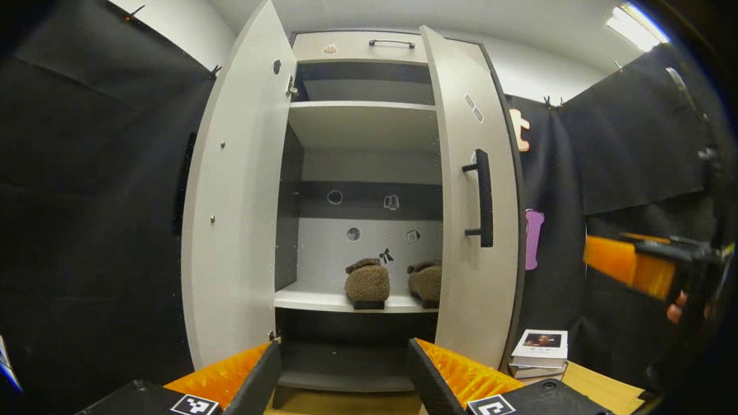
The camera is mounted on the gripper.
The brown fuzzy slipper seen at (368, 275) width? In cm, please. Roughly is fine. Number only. 8
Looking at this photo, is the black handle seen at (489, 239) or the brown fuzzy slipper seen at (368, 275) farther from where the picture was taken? brown fuzzy slipper
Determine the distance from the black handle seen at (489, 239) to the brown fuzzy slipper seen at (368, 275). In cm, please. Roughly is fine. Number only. 20
